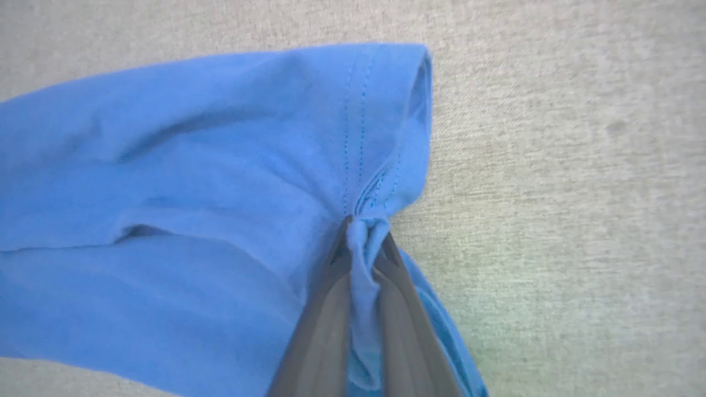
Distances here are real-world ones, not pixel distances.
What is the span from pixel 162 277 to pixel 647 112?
191mm

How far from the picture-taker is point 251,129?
0.104 metres

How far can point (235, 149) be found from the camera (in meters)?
0.105

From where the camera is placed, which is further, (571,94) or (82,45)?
(82,45)

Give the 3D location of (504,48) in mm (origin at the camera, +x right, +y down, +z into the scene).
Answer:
(53, -53, 96)

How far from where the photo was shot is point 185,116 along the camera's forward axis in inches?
4.04

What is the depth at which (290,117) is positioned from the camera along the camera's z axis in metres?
0.100

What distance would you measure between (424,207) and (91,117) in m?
0.140

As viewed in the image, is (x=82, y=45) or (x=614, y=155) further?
(x=82, y=45)

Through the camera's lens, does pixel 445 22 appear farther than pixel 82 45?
No

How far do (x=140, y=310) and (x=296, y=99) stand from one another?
115 mm

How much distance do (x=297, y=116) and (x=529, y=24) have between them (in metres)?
0.089

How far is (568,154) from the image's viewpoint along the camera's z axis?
0.298 ft

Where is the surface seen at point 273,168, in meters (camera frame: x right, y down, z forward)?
(-0.030, -0.011, 0.102)

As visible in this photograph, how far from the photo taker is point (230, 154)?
0.106 meters

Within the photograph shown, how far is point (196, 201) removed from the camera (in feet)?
0.360

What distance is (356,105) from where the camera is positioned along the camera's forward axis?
9.0 centimetres
